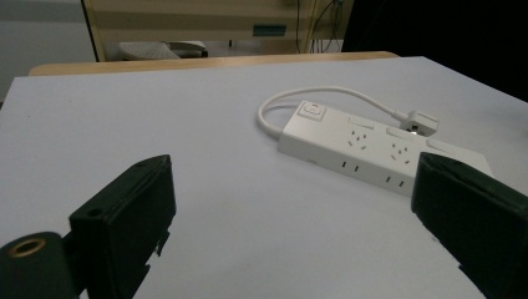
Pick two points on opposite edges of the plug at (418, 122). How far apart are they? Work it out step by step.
Physical span ≈ 3.7 cm
Edge pixels: (406, 118), (436, 128)
Apparent span = sqrt((436 - 406)^2 + (128 - 118)^2) = 32 px
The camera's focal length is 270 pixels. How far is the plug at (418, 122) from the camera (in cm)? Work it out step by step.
Depth = focal length * physical span / apparent span = 270 * 3.7 / 32 = 31.2 cm
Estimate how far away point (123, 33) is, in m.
1.250
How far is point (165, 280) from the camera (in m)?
0.170
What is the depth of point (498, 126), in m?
0.415
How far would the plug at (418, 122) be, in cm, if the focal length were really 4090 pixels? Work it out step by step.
Depth = focal length * physical span / apparent span = 4090 * 3.7 / 32 = 472.9 cm
